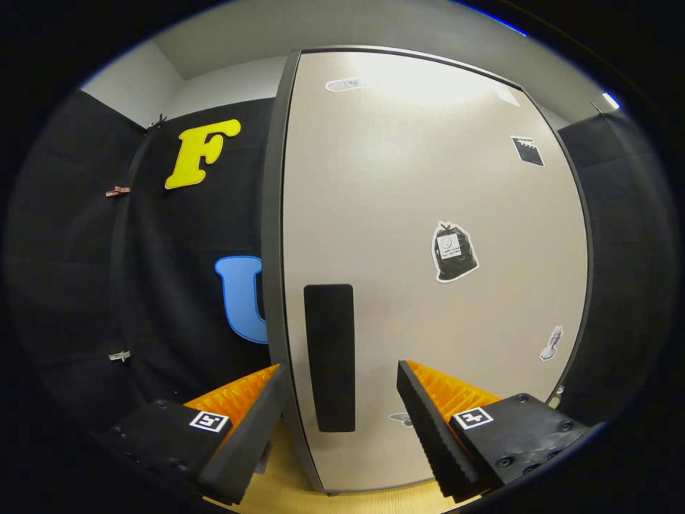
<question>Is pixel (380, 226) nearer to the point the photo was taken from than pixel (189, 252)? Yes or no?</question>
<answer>yes</answer>
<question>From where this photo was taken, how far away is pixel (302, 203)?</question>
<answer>roughly 169 mm</answer>
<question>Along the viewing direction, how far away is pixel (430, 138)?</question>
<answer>roughly 171 mm</answer>
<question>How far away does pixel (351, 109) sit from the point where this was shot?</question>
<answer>roughly 172 mm</answer>
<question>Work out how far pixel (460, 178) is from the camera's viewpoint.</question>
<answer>roughly 170 mm</answer>
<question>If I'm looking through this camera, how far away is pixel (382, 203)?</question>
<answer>roughly 169 mm</answer>
